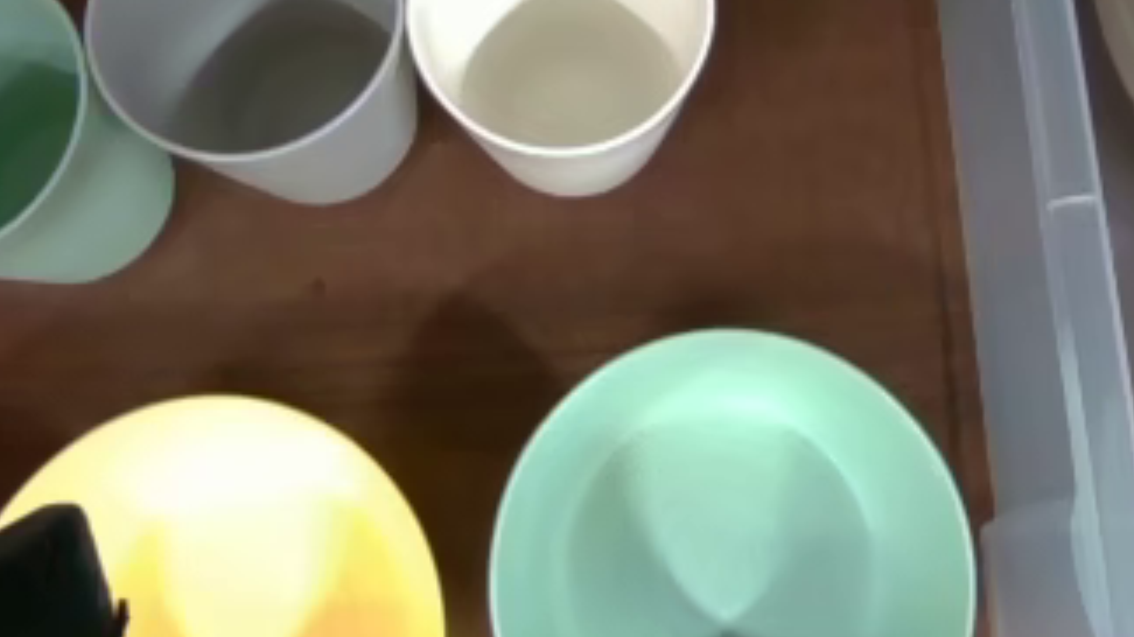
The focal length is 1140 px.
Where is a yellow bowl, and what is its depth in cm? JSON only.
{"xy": [267, 561], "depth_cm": 32.0}
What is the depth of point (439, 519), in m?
0.33
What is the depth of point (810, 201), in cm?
35.6
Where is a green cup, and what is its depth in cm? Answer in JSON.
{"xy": [736, 540], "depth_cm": 32.6}
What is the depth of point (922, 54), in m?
0.37
